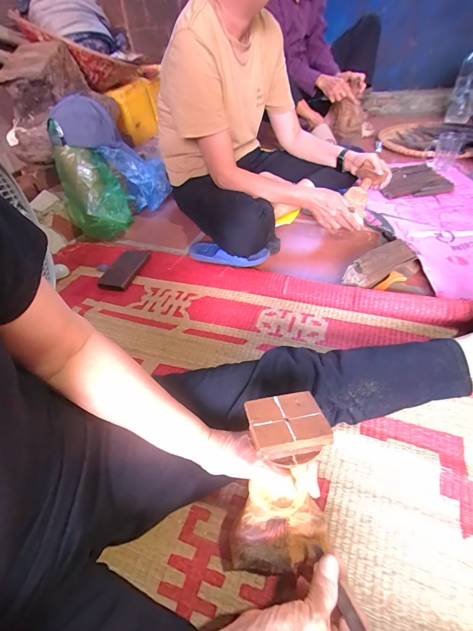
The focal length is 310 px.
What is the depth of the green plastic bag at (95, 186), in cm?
87.8
